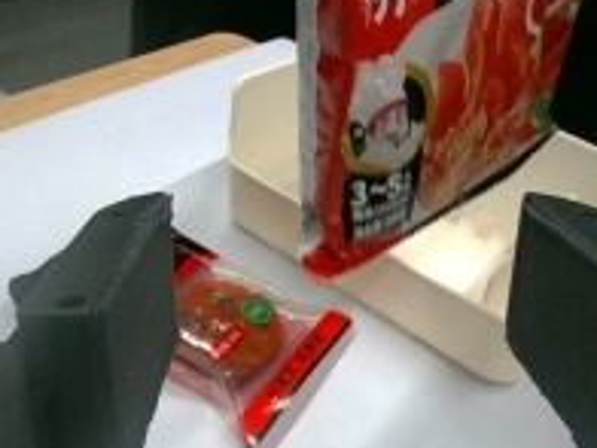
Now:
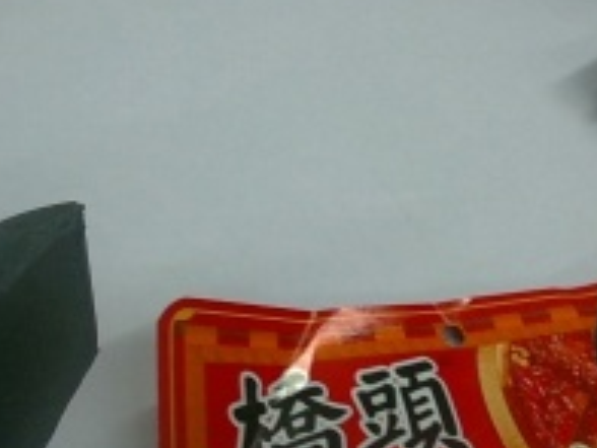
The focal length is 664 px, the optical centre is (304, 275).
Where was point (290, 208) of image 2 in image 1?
out of view
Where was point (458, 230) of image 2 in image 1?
out of view
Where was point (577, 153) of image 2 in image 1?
out of view
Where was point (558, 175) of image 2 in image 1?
out of view
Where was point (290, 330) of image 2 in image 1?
out of view
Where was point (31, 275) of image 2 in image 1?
on the gripper
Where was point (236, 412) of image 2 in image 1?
out of view
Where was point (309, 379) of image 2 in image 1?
out of view
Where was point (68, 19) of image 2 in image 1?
out of view
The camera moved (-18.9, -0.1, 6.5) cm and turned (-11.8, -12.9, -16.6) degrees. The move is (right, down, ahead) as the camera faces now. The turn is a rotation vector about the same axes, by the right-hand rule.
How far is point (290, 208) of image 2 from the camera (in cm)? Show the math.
Match in image 1: out of view, so can't triangulate
Estimated depth ≈ 22.7 cm
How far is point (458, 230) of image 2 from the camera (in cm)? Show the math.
Match in image 1: out of view, so can't triangulate
Estimated depth ≈ 23.6 cm
